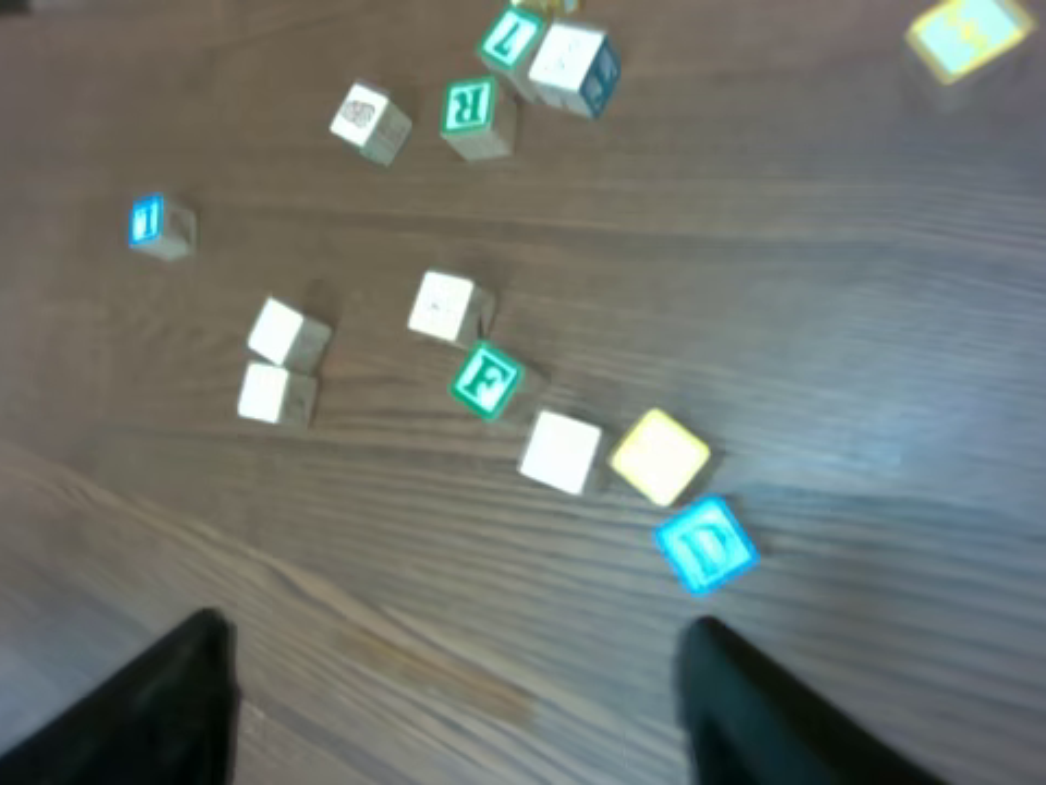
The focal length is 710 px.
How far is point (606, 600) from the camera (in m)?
0.320
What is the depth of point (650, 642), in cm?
30.8
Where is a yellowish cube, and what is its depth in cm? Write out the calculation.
Position in the image: (659, 459)
Edges: (627, 432), (689, 480)
Apparent size = √((689 − 627)² + (480 − 432)²) = 78 px
True size ≈ 3.2 cm
Depth = focal length × true size ÷ apparent size = 710 × 3.2 ÷ 78 = 29.1 cm
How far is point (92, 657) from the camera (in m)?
0.465
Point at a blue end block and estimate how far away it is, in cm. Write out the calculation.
Position in the image: (707, 546)
Edges: (683, 510), (727, 578)
Apparent size = √((727 − 683)² + (578 − 510)²) = 81 px
True size ≈ 3.0 cm
Depth = focal length × true size ÷ apparent size = 710 × 3.0 ÷ 81 = 26.3 cm
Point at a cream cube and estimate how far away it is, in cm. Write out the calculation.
Position in the image: (373, 123)
Edges: (343, 104), (401, 143)
Apparent size = √((401 − 343)² + (143 − 104)²) = 70 px
True size ≈ 3.9 cm
Depth = focal length × true size ÷ apparent size = 710 × 3.9 ÷ 70 = 39.6 cm
